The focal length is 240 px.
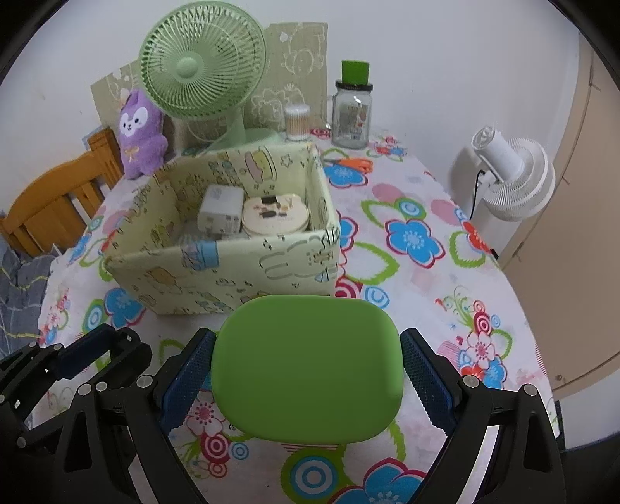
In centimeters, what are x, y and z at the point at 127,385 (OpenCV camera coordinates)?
(-9.8, 6.5, 8.9)

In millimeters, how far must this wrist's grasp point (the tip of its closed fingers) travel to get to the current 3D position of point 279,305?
26

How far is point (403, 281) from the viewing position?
245 millimetres

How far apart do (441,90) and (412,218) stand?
19.05 inches

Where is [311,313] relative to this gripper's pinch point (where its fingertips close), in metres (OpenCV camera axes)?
(0.000, -0.014, -0.016)

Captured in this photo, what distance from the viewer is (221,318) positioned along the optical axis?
221 millimetres

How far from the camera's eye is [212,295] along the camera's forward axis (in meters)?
0.189

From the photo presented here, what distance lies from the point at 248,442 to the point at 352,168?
416 millimetres

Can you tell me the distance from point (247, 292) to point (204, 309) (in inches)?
2.30

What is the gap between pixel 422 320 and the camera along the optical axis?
0.215m

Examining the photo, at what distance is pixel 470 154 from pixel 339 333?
841 mm

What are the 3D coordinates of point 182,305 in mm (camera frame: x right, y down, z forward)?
(-119, 38, 201)

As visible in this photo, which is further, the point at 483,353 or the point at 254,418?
the point at 483,353

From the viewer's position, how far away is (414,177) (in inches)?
14.93

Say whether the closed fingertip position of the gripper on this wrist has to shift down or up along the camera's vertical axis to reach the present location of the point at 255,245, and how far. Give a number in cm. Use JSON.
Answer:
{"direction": "up", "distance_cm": 4.9}

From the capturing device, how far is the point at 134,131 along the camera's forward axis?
352 mm

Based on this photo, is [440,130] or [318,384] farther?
[440,130]

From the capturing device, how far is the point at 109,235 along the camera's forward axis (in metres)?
0.312

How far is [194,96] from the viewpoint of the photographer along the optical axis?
26.0cm

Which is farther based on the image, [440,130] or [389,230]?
[440,130]

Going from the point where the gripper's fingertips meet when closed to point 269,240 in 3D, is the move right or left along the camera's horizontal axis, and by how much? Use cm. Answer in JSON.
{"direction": "left", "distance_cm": 2.6}

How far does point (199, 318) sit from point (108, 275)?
0.190 m

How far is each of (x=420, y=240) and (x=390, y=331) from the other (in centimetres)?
21.3

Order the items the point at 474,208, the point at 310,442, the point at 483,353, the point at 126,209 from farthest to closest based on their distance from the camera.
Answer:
the point at 474,208 > the point at 126,209 > the point at 483,353 > the point at 310,442

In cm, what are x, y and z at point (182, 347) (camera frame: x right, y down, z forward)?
(-12.5, 8.1, 20.3)

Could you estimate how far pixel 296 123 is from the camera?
17.40 inches

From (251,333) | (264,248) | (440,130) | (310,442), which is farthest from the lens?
(440,130)
